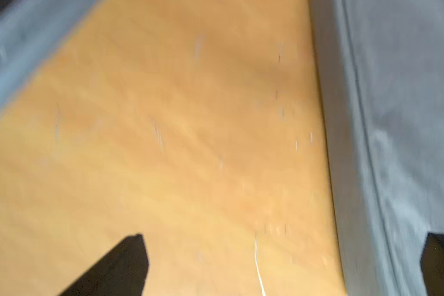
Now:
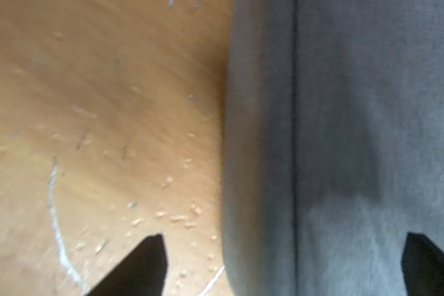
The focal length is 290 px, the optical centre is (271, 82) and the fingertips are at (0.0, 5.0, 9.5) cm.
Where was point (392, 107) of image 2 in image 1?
[421, 182]
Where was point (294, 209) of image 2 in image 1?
[385, 236]
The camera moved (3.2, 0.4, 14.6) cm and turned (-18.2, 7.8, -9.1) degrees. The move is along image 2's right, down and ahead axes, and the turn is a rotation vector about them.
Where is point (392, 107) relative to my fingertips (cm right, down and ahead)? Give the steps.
In image 1: (421, 182)
Lens distortion: small, but non-square pixels can throw off triangulation
Depth by eye ≈ 11.2 cm
Right of the camera = (x - centre x) · depth / focal length = (392 - 271) · 11.2 / 290 = 4.7 cm
Down from the camera = (y - centre y) · depth / focal length = (107 - 82) · 11.2 / 290 = 1.0 cm
Offset = (right, down, depth) - fingertips = (4.7, 1.0, 11.2) - (0.0, 5.0, 9.5) = (4.7, -4.0, 1.7) cm
Would the fingertips close on that exact spot? no
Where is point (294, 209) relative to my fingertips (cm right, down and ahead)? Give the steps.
In image 1: (385, 236)
Lens distortion: small, but non-square pixels can throw off triangulation
Depth by eye ≈ 10.5 cm
Right of the camera ≈ 0.8 cm
Down from the camera ≈ 4.3 cm
Offset = (right, down, depth) - fingertips = (0.8, 4.3, 10.5) - (0.0, 5.0, 9.5) = (0.8, -0.7, 1.0) cm
Would the fingertips close on that exact spot? maybe
